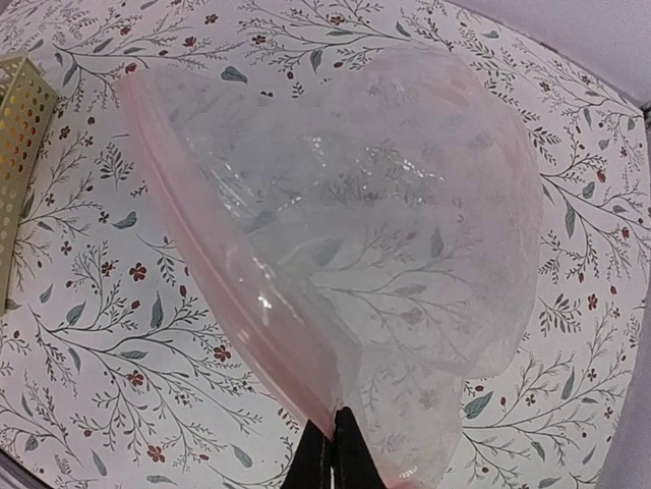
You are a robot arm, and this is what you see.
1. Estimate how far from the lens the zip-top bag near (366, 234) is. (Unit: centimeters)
29.0 cm
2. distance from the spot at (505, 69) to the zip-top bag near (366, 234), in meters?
0.265 m
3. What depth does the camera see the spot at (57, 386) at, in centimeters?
25.3 cm
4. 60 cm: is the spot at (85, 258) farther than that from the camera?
no
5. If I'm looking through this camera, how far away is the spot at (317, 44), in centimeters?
32.7 cm
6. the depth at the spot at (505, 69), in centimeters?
33.4 cm
